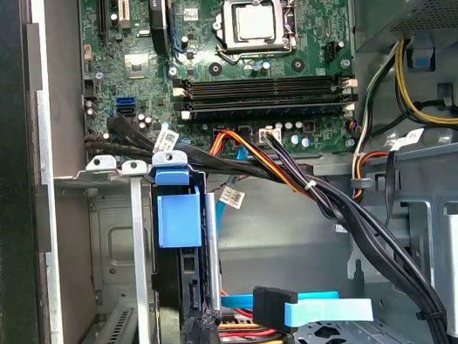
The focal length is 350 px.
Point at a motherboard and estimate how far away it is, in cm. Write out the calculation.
Position in the image: (194, 59)
Opposite edges: (84, 69), (352, 69)
Span in pixels = 352 - 84 = 268 px
Actual span ≈ 24.3 cm
Distance = focal length × actual span / span in pixels = 350 × 24.3 / 268 = 31.7 cm
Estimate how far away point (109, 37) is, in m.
0.310
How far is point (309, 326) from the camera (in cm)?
29.7
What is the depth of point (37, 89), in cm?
16.0
